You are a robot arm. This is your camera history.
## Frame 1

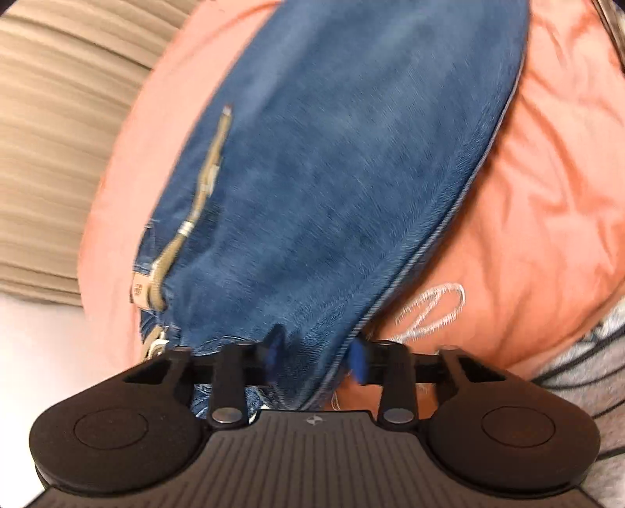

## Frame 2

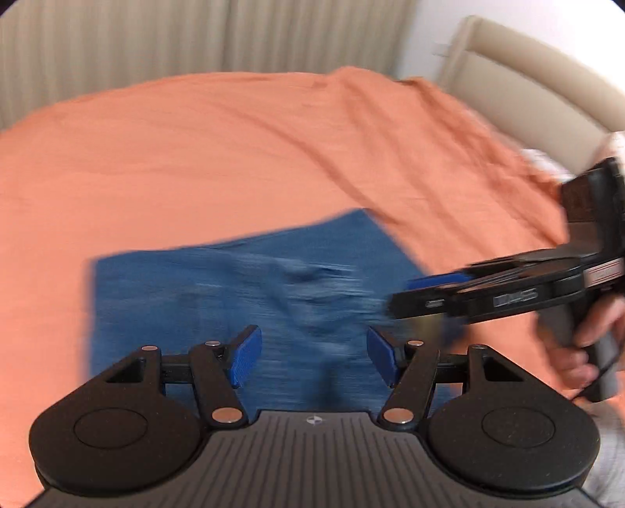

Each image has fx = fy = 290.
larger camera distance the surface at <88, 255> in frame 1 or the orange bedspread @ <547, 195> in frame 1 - The surface at <88, 255> in frame 1.
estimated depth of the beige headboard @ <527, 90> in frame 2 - 89.1 cm.
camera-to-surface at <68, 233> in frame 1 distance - 108.4 cm.
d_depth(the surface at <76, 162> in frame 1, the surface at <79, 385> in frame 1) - 21.0 cm.
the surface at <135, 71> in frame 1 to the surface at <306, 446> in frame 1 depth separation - 97.6 cm.
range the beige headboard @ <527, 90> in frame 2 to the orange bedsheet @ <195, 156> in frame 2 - 140.6 cm.
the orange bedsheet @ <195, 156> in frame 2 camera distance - 42.7 cm.
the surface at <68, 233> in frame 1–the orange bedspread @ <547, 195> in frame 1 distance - 167.2 cm.
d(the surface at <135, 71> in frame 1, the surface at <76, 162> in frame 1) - 54.2 cm.
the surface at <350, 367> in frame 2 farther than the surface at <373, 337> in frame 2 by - 10.1 cm.
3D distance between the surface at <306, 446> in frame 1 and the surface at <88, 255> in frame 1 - 87.7 cm.
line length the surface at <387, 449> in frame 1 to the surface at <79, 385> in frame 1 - 125.9 cm.
